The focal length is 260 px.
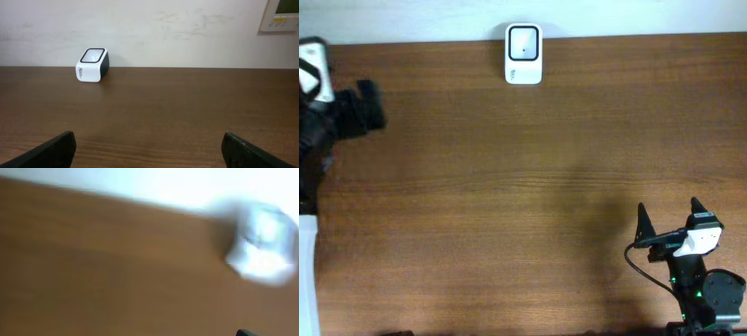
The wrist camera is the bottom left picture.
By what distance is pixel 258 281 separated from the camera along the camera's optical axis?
1.862ft

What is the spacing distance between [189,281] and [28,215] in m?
0.368

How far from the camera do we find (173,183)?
57.7cm

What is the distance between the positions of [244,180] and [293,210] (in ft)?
0.504

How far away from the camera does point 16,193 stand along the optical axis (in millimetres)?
543

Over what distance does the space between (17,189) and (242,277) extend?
0.530 meters

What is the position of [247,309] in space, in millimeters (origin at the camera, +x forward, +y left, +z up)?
(530, -187, -112)

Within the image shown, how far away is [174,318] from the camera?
1.601ft

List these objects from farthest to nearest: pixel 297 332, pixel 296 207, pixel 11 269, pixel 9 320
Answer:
1. pixel 296 207
2. pixel 297 332
3. pixel 11 269
4. pixel 9 320

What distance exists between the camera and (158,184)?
1.906 ft

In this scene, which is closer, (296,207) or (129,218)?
(129,218)

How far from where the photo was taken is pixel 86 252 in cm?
51.2

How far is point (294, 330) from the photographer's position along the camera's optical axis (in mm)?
532

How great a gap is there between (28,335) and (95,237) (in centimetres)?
23.2

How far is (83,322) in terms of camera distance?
0.446 meters

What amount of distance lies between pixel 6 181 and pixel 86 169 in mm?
193

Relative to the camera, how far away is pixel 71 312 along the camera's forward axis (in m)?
0.448

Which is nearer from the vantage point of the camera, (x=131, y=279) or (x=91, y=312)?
(x=91, y=312)

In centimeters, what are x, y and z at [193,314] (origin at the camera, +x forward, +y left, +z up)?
(50.0, -8.1, -11.8)

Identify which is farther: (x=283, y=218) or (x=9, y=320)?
(x=283, y=218)

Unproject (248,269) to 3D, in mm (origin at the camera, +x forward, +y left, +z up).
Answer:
(572, -202, -38)

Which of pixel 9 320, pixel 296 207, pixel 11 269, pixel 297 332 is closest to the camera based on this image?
pixel 9 320

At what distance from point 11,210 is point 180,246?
37.5 centimetres
